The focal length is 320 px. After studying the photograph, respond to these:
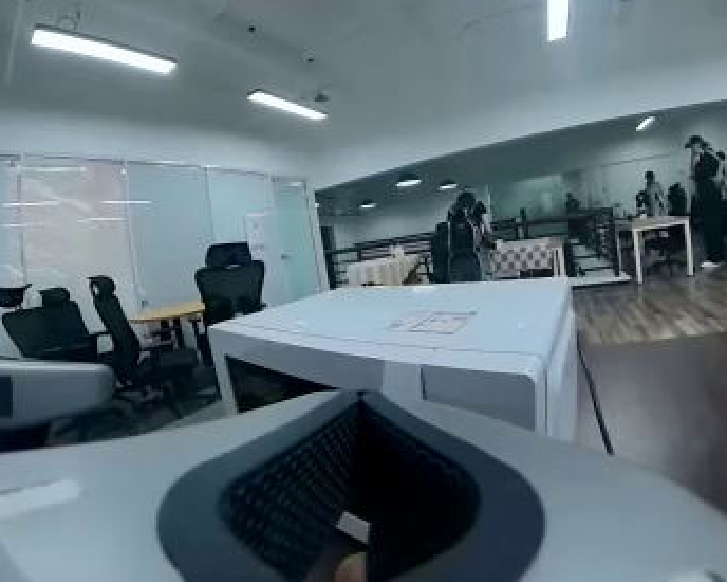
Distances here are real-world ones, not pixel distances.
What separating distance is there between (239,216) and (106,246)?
183.2 centimetres

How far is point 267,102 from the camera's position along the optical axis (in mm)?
3061

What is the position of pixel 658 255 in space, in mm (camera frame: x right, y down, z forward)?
(4910, -413, 4191)

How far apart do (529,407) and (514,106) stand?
4808 mm

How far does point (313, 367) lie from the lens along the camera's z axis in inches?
12.23

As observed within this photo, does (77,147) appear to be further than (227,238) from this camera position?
No

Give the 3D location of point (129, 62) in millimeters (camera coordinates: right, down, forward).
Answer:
(-1932, -1773, 1840)

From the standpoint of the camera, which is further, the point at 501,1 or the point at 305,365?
the point at 501,1

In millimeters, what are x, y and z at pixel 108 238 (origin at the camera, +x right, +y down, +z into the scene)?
(-2639, -459, 2776)

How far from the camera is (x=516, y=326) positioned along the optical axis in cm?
26.4

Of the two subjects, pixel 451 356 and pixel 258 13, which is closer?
pixel 451 356

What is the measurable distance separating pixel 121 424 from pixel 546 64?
6.096 meters

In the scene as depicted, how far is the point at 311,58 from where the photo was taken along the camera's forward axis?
3.580 meters

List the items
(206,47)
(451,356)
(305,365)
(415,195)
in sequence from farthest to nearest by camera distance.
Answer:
(415,195) > (206,47) > (305,365) > (451,356)

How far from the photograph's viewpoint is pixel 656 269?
3853 mm

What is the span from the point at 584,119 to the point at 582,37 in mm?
1184

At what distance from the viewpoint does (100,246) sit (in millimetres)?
2708

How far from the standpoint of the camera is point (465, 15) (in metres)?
2.870

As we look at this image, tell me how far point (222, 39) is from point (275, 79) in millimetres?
1142

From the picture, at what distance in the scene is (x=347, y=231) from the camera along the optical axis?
642.0cm

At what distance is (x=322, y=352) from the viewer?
29.8 centimetres

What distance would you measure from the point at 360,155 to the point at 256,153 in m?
1.702

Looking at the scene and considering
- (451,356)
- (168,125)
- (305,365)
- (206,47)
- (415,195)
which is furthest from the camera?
(415,195)
